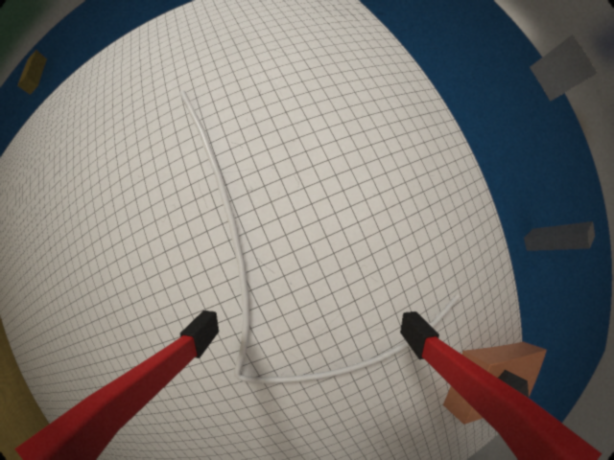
1. As seen in the photo, which lies farther from the camera: the box at pixel (496,363) or the point at (523,205)?
The point at (523,205).
2. Does the gap between the lens and the point at (268,344) exceed 8 inches?
No.
3. For this image, determine the depth of the point at (247,257). (in inches)
Approximately 6.5 inches.
4. i need the depth for the point at (393,299)
(in inches)
Approximately 6.7 inches.
